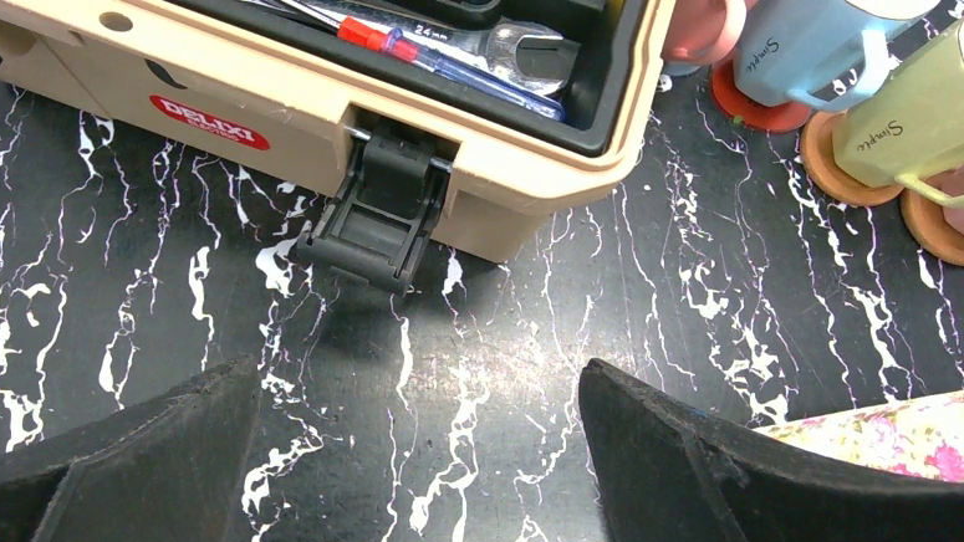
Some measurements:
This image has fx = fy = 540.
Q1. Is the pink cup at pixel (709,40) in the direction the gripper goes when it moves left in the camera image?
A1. no

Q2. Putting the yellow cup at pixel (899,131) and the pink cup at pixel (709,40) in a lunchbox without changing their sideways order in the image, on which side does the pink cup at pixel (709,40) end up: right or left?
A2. left

